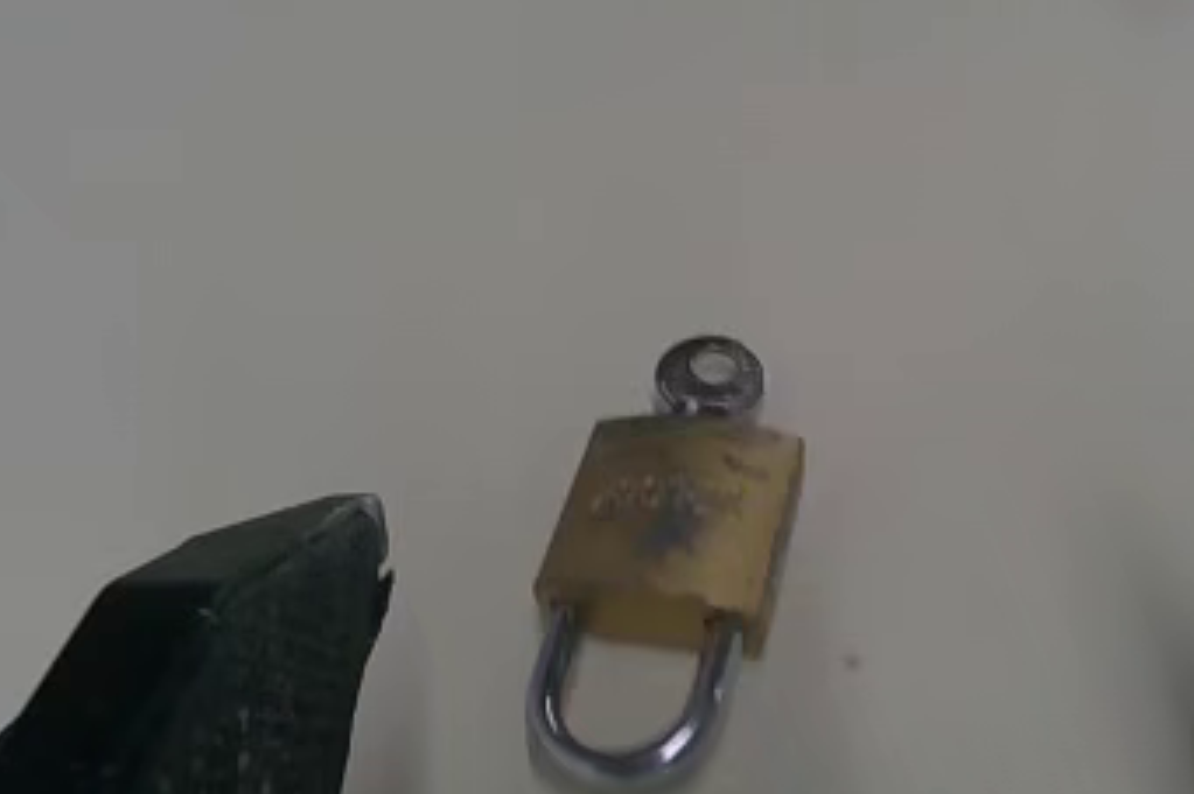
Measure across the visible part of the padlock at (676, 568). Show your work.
Actual span: about 2.4 cm
Edge pixels: (557, 529), (773, 601)
Apparent span = sqrt((773 - 557)^2 + (601 - 529)^2) = 228 px
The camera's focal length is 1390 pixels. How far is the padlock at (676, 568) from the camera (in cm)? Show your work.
Distance from the camera = focal length * actual span / apparent span = 1390 * 2.4 / 228 = 14.6 cm
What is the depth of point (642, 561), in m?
0.135
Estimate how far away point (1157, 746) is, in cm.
12.4
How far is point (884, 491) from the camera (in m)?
0.147
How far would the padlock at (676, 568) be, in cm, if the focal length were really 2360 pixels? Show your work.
Distance from the camera = focal length * actual span / apparent span = 2360 * 2.4 / 228 = 24.8 cm
